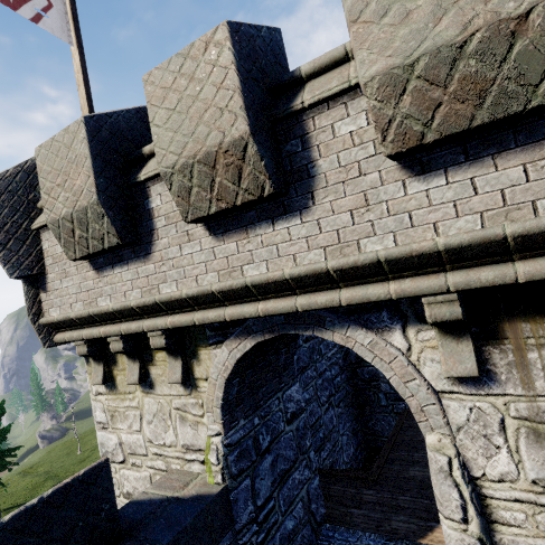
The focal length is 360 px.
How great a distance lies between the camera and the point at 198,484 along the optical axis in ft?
18.1

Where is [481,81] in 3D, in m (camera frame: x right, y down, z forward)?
(1.55, -1.42, 2.42)

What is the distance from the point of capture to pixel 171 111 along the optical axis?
3922 mm

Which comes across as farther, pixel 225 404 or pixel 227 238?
pixel 225 404

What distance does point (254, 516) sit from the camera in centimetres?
566

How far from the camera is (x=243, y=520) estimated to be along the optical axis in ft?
17.9

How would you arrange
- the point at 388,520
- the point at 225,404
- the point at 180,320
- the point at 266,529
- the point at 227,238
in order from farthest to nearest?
the point at 388,520
the point at 266,529
the point at 225,404
the point at 180,320
the point at 227,238

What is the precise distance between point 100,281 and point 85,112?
3747 mm

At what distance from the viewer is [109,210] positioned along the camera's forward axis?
194 inches

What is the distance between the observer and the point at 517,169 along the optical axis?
2.68 m

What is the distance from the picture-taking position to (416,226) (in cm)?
316

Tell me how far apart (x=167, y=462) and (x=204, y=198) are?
4550 mm

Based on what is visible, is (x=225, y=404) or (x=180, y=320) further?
(x=225, y=404)

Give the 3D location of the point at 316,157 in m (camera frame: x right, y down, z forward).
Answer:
(0.46, -1.21, 3.61)

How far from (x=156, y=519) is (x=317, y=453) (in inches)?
249

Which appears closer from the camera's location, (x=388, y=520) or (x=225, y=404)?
(x=225, y=404)

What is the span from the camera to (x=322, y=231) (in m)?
3.68

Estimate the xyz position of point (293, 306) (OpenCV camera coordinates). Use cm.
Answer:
(25, 36, 406)

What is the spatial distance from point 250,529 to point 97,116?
20.5 ft

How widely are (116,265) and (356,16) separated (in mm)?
4636

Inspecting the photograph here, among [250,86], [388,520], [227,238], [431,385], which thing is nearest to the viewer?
[250,86]

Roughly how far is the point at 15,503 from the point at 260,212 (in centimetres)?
4870

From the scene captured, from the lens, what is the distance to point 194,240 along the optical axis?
468cm
